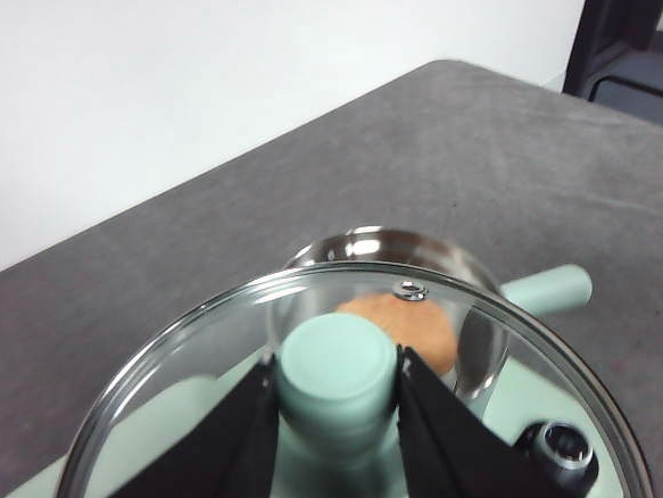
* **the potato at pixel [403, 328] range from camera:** 19 cm
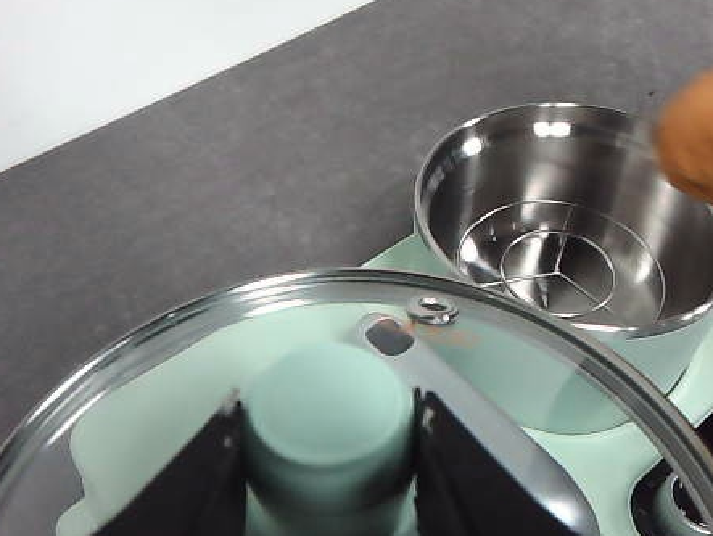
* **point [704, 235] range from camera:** 37 cm
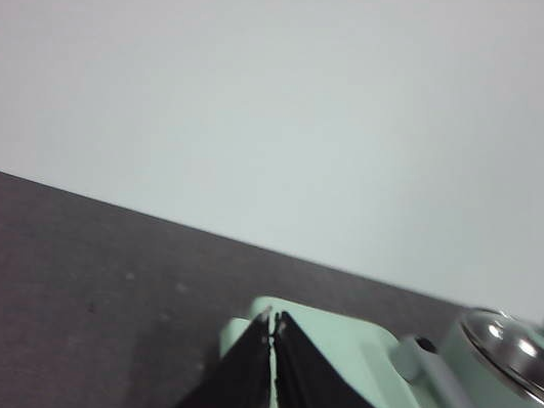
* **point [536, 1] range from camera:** 72 cm
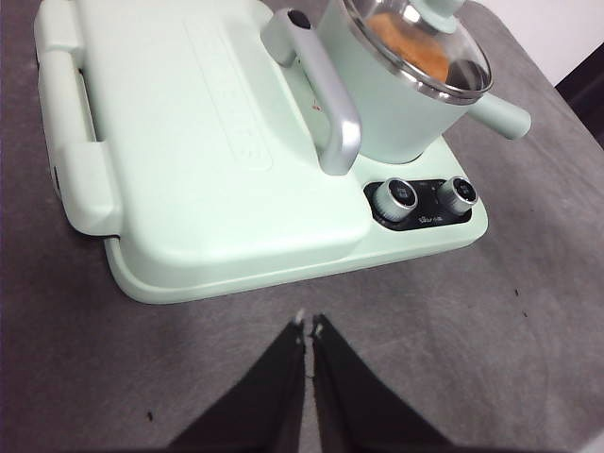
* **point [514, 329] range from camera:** 45 cm
